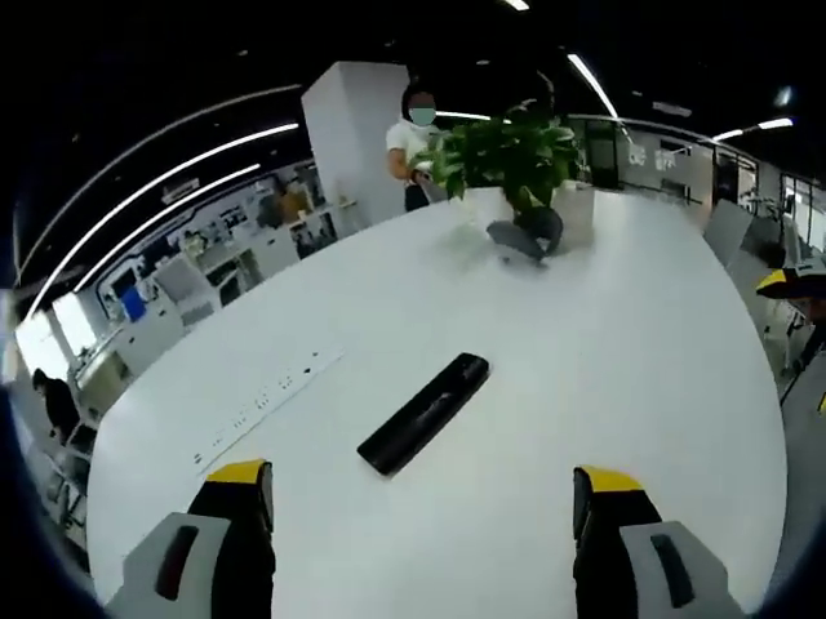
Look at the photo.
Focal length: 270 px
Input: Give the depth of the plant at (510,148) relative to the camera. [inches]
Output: 16.6 inches from the camera.
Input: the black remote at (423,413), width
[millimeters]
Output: Around 40 millimeters across.
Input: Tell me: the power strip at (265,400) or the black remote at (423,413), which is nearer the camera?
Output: The nearer one is the black remote.
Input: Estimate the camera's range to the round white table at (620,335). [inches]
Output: The round white table at (620,335) sits about 10.9 inches away.
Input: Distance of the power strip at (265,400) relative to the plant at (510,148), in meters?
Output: That's roughly 0.590 meters.
